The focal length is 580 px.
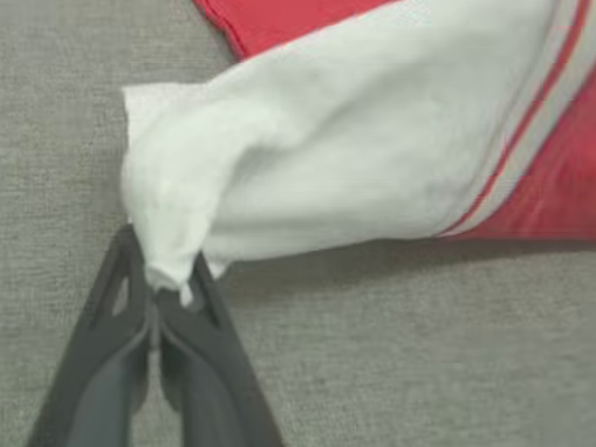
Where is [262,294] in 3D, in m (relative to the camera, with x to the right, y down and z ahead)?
(-0.010, 0.021, 0.174)

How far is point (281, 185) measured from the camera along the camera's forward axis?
132 millimetres

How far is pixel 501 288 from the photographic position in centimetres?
20.7

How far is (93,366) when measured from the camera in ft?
0.23

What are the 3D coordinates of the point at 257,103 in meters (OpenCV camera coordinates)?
(-0.008, -0.025, 0.120)

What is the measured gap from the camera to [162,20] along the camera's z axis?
9.80 inches

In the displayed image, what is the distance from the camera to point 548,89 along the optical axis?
16.0cm

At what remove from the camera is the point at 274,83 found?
0.12m

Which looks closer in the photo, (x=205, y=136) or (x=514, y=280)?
(x=205, y=136)

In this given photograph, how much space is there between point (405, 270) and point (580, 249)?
70mm

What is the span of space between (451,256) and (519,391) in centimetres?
4.5

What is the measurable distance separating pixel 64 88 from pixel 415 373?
0.15 m

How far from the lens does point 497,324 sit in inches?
7.76

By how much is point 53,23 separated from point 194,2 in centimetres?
7.3

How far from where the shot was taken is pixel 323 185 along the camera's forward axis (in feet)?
0.45

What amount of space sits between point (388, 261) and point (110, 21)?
0.15 metres

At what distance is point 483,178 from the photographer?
163 mm

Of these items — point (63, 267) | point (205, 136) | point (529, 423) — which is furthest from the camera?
point (529, 423)

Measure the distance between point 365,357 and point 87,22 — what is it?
0.573ft

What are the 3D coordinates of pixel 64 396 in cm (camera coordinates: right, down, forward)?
(-2.7, 2.1, 6.4)

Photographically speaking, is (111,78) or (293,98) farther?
(111,78)

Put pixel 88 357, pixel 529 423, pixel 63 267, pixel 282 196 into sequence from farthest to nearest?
pixel 529 423, pixel 63 267, pixel 282 196, pixel 88 357

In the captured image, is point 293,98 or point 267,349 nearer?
point 293,98
